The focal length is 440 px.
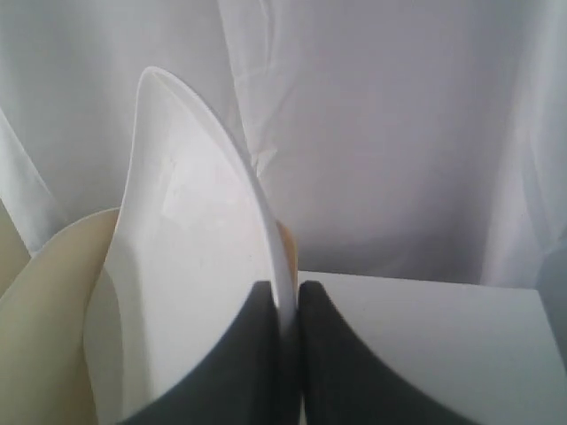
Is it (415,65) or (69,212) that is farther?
(69,212)

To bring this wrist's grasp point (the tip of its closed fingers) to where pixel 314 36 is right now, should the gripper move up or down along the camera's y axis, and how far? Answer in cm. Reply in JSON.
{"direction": "up", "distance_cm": 17.5}

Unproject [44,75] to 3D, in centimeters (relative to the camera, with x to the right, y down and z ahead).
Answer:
(-23.8, -12.5, 44.1)

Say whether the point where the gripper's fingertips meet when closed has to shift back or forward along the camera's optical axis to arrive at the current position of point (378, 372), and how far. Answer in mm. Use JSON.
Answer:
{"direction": "back", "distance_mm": 50}

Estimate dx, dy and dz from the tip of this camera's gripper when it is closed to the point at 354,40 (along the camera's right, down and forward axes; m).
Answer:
(0.064, -0.172, 0.265)

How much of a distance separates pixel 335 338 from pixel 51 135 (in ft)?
1.64

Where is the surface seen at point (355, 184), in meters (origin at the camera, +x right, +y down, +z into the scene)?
(0.083, -0.017, 0.492)

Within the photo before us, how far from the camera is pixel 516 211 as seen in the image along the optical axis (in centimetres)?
49.3

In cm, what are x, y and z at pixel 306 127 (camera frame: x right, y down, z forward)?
(2.5, -7.5, 44.9)

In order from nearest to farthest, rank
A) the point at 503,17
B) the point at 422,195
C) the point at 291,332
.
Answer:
the point at 291,332 → the point at 503,17 → the point at 422,195

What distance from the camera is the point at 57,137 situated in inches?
19.42

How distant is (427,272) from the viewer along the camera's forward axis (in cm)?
57.2

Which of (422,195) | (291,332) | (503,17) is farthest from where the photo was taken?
(422,195)

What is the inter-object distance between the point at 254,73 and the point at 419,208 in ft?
0.81

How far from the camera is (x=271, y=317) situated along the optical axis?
3.69 inches

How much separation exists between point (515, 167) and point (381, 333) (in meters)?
0.23

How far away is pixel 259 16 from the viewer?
37.3 cm

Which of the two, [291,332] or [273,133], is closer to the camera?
[291,332]

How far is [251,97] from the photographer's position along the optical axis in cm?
43.3

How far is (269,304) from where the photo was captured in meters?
0.10

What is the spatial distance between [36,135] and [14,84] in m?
0.06

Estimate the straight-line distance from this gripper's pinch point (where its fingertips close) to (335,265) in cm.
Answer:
46.2

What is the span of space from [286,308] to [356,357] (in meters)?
0.03

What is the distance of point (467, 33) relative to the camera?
38.3 cm

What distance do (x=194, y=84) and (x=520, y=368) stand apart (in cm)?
39.1

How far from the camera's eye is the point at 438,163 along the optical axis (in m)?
0.47
